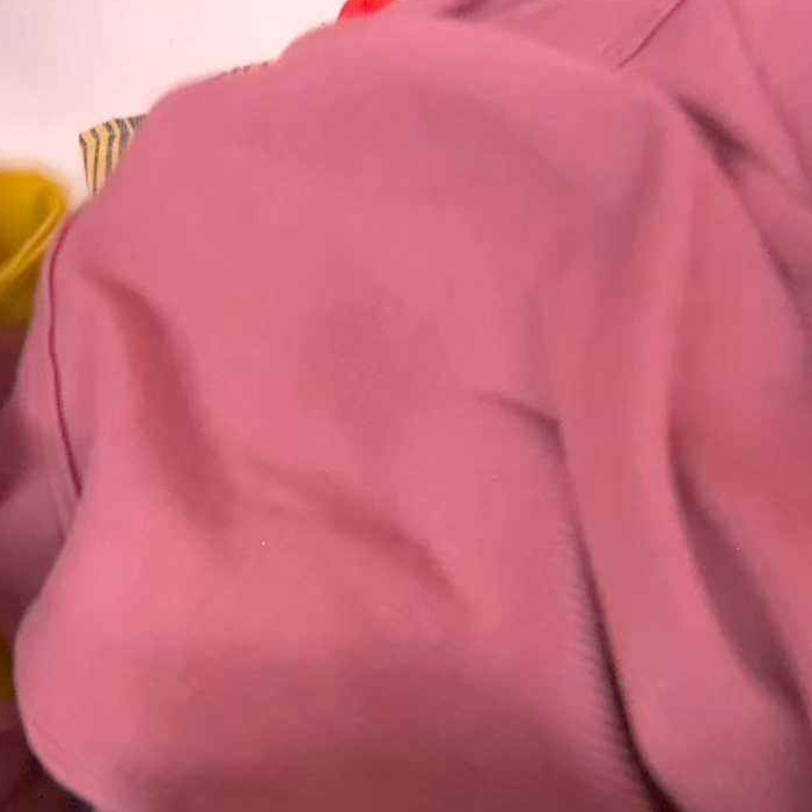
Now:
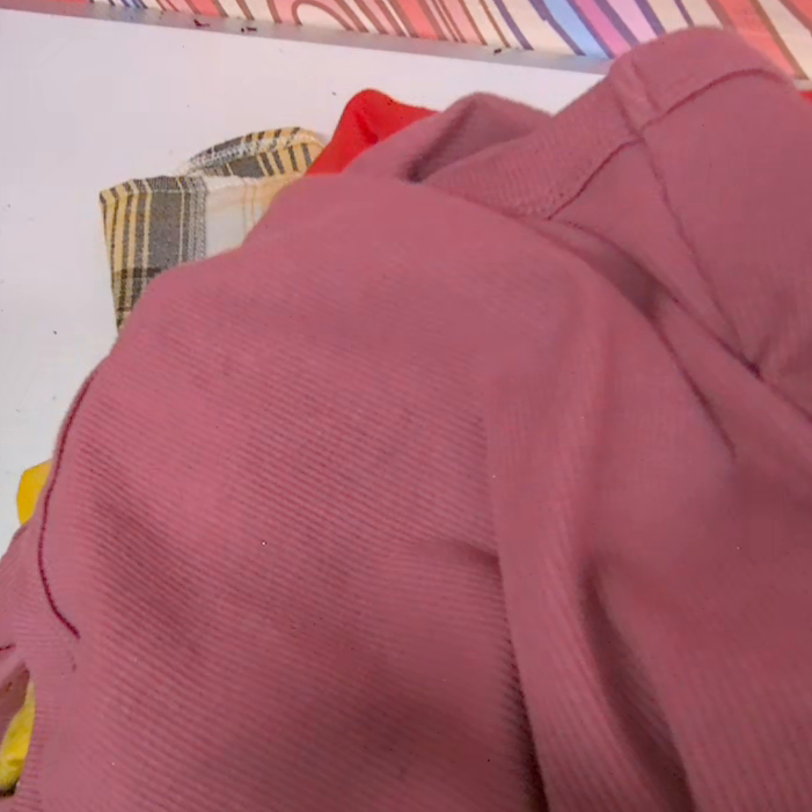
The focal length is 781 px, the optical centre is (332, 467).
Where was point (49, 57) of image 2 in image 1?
out of view
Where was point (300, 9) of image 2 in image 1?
out of view
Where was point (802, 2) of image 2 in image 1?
out of view
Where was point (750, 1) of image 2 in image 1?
out of view
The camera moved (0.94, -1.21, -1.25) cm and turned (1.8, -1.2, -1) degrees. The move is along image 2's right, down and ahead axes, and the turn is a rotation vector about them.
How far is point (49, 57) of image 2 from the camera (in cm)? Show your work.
Match in image 1: out of view, so can't triangulate
Depth by eye ≈ 48.1 cm
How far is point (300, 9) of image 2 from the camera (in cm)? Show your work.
Match in image 1: out of view, so can't triangulate
Depth by eye ≈ 48.1 cm
